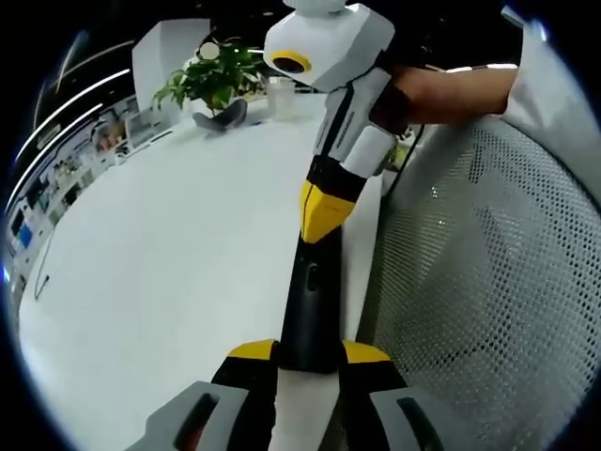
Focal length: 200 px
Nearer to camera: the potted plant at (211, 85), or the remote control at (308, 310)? the remote control
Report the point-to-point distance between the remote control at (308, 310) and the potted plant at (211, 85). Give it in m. approx. 0.664m
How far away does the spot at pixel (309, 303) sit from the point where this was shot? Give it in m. approx. 0.130m
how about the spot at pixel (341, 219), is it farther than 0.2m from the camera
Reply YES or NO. NO
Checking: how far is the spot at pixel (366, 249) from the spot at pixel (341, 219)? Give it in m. approx. 0.060m
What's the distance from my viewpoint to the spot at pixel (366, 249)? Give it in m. approx. 0.180m
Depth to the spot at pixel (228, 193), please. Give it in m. approx. 0.252m
